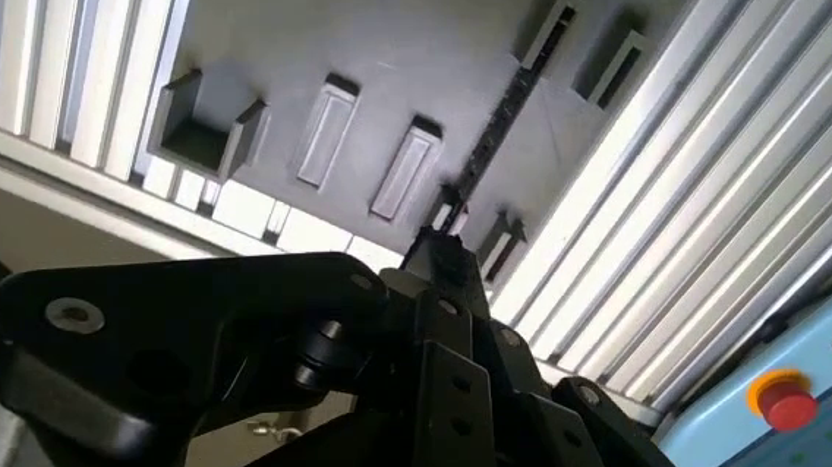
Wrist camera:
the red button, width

2.6 cm.

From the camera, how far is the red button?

33.5 cm.

